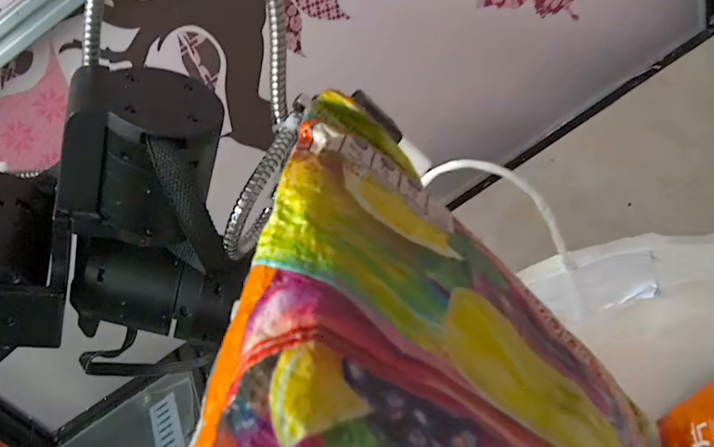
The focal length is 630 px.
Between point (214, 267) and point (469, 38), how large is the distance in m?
0.531

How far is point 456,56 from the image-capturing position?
755mm

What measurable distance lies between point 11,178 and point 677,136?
2.213ft

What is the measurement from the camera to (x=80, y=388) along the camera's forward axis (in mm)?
792

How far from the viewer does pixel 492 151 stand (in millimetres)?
853

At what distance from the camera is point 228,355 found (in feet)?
0.313

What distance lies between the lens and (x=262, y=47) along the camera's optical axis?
65.3 centimetres

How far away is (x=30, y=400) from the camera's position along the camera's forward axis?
2.522 ft

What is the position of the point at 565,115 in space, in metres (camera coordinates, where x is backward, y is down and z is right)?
(-0.869, -0.130, 0.262)

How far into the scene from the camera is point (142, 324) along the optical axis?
308mm

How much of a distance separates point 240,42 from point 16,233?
0.407 meters

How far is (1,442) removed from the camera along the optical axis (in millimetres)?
748

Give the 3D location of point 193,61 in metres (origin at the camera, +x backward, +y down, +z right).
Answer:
(-0.629, -0.155, -0.172)

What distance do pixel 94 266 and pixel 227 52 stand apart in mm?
394

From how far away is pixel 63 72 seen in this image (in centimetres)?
57.7

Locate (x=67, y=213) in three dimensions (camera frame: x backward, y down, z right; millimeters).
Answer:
(-267, -4, -133)
